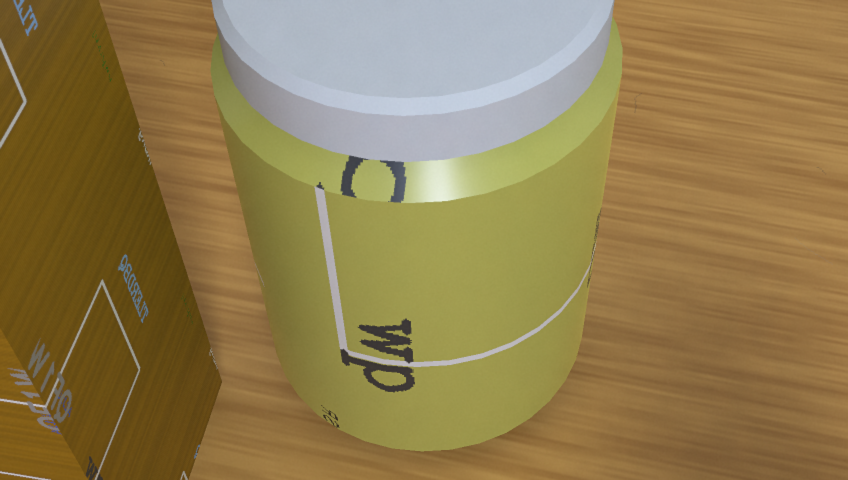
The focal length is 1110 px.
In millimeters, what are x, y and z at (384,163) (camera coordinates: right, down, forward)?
(-7, -13, 191)

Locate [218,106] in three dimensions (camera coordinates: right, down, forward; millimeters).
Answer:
(-39, -25, 209)

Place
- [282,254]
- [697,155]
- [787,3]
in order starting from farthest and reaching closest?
[787,3]
[697,155]
[282,254]

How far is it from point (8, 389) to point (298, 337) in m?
0.07

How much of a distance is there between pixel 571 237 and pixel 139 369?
9.1cm

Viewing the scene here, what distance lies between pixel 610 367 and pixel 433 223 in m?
0.10

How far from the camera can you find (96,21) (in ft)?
0.61

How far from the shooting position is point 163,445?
245 millimetres

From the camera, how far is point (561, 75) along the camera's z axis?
18.6 centimetres

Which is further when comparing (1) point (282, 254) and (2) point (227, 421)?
(2) point (227, 421)

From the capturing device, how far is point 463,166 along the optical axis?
0.628ft

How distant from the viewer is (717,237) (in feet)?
1.01

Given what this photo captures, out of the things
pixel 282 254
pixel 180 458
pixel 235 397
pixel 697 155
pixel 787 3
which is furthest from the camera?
pixel 787 3

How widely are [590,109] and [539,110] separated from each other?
17 millimetres

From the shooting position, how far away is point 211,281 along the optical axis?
303mm

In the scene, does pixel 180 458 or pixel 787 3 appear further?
pixel 787 3

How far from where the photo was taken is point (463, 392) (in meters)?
0.24

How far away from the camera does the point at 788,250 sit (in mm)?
304

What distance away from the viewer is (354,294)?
0.22 metres

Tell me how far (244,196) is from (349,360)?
4.3 centimetres

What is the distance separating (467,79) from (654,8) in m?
0.20

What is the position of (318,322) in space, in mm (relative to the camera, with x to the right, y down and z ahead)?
(-22, 17, 231)

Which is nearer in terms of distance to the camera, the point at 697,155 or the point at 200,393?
the point at 200,393
